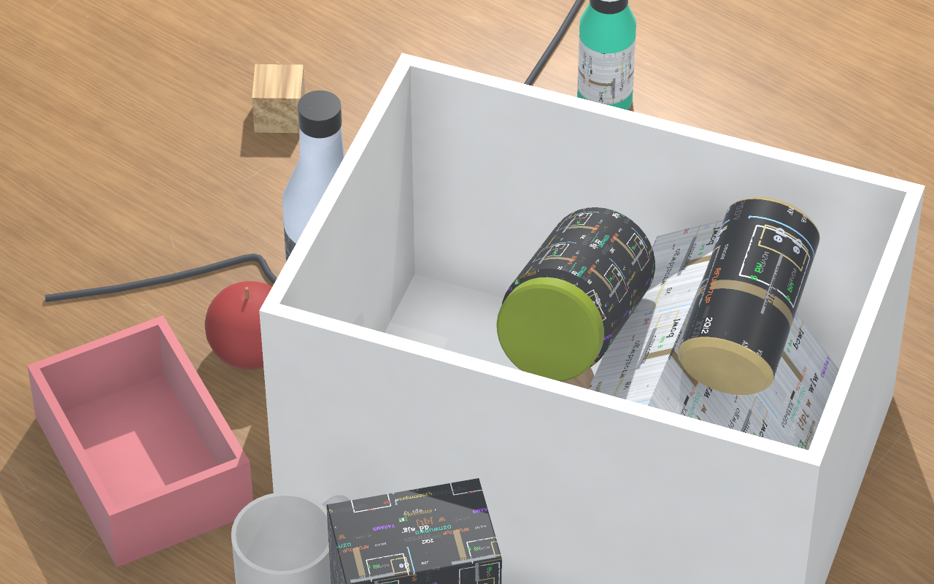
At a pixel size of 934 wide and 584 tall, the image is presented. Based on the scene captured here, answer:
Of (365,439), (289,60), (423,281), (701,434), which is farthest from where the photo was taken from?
(289,60)

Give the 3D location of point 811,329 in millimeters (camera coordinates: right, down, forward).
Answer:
(247, 27, 2246)

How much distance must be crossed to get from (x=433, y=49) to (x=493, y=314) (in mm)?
294

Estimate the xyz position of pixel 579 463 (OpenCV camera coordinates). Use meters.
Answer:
(0.074, 0.112, 2.038)

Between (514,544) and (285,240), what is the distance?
289 millimetres

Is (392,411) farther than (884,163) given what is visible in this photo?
No

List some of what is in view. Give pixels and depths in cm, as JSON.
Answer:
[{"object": "cube", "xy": [277, 97], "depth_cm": 243.7}, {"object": "jar", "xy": [576, 294], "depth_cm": 202.9}]

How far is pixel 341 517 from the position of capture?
199.3 centimetres

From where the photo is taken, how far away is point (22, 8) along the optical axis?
2562 millimetres

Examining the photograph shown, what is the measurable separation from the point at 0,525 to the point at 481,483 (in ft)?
1.175

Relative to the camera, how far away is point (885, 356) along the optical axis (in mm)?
2159

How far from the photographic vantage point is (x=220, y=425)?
7.177 feet

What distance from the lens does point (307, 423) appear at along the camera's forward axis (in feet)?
6.931

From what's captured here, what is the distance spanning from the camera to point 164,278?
2.353m

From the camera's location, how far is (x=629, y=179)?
86.68 inches

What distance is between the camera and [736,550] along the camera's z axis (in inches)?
80.51

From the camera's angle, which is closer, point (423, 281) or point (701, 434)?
point (701, 434)

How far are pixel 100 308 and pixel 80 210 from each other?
4.09 inches
